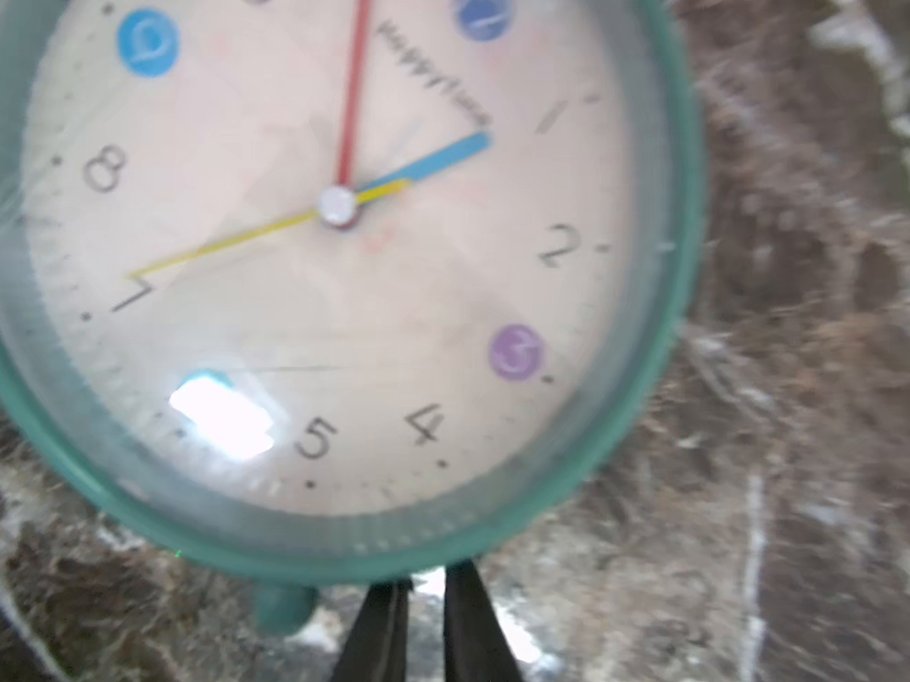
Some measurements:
required lateral move for the teal clock located at <314, 150>	Left
remaining stroke from the jaw tips to the teal clock located at <314, 150>	1.3 inches
the teal clock located at <314, 150> vertical displacement from fingertip boresight, wrist camera	2.9 inches up
